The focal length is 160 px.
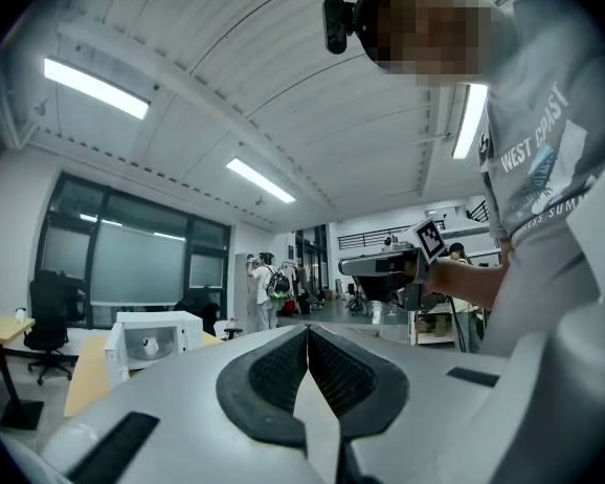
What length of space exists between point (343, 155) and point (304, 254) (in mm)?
4051

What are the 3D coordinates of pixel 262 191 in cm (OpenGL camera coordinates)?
(-81.3, 102.8, -309.3)

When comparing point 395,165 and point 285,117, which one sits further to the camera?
point 395,165

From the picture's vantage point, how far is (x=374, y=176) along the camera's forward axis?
262.9 centimetres

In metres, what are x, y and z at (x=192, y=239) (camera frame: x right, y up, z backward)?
(-2.420, 0.073, -3.102)

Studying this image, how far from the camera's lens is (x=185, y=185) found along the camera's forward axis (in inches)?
104.06

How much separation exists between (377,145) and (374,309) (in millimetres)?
4306

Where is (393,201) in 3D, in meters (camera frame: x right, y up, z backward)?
(2.002, 0.911, -3.189)

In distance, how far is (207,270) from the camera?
3310 millimetres

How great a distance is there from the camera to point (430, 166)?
194.1cm

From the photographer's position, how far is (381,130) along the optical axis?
1661mm

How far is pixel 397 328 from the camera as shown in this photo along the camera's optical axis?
2727 millimetres

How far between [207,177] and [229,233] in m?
1.678

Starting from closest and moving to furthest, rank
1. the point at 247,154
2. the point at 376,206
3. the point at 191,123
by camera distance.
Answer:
the point at 191,123 < the point at 247,154 < the point at 376,206

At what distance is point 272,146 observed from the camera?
1.914 meters

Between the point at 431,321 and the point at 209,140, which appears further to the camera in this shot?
the point at 431,321

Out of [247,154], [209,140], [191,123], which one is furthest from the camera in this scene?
[247,154]

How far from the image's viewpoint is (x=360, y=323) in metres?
3.318

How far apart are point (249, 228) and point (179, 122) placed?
2974mm

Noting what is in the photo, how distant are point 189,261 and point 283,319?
276.0 centimetres

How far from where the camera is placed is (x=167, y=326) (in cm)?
65.2

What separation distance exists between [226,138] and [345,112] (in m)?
1.495
